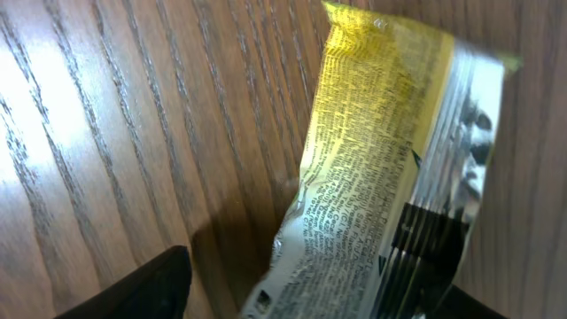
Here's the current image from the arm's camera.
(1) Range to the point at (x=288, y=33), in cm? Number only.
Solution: 9.2
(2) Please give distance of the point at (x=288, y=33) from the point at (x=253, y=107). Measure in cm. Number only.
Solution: 2.6
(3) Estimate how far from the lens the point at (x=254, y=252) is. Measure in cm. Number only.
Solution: 10.8
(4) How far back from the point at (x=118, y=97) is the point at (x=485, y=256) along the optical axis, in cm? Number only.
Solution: 4.3
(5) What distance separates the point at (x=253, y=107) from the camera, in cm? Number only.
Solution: 9.5
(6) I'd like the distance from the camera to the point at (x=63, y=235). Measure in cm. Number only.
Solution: 9.4
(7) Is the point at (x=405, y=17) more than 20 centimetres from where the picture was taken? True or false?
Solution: false
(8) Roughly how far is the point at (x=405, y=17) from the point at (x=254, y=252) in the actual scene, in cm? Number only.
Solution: 9.9
